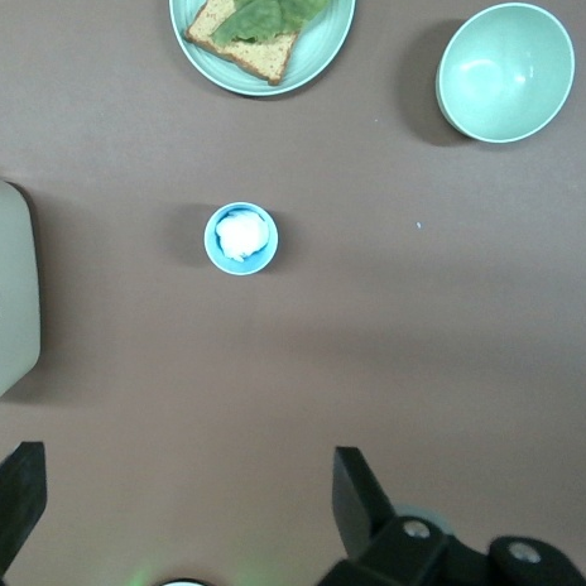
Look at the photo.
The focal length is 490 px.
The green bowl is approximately 13 cm in width.
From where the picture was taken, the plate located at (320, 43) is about 54 cm away.
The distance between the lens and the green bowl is 54 cm.
